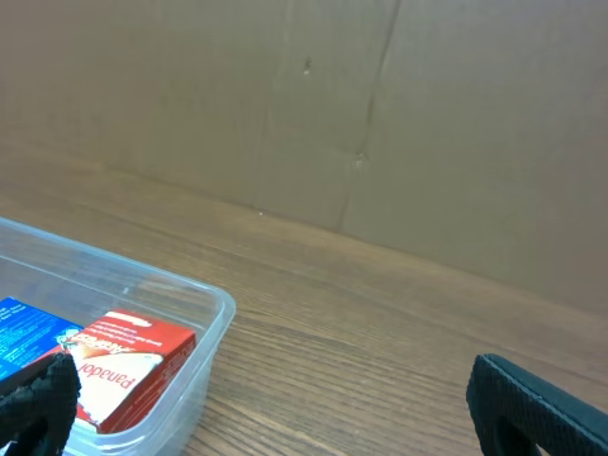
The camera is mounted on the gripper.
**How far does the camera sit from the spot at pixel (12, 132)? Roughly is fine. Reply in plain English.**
About 76 cm.

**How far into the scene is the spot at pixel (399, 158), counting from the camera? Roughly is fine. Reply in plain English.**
Around 59 cm.

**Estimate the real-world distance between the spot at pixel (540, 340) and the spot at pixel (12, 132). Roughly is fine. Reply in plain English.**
My estimate is 95 cm.

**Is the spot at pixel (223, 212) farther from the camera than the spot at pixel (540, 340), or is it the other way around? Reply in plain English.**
The spot at pixel (223, 212) is further away.

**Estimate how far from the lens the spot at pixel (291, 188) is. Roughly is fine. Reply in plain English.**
I'd say 65 cm.

